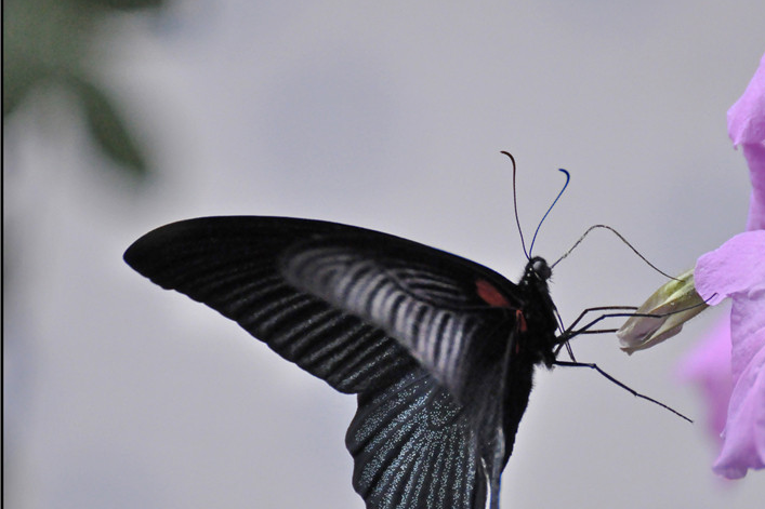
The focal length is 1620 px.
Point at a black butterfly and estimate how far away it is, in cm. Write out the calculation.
Location: (387, 356)
Edge pixels: (219, 216), (498, 476)
Size in the image = sqrt((498 - 219)^2 + (476 - 216)^2) = 381 px
True size ≈ 7.0 cm
Distance from the camera = focal length * true size / size in the image = 1620 * 7.0 / 381 = 29.8 cm
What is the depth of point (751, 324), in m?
0.245
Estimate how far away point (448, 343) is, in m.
0.300
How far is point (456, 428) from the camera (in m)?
0.314
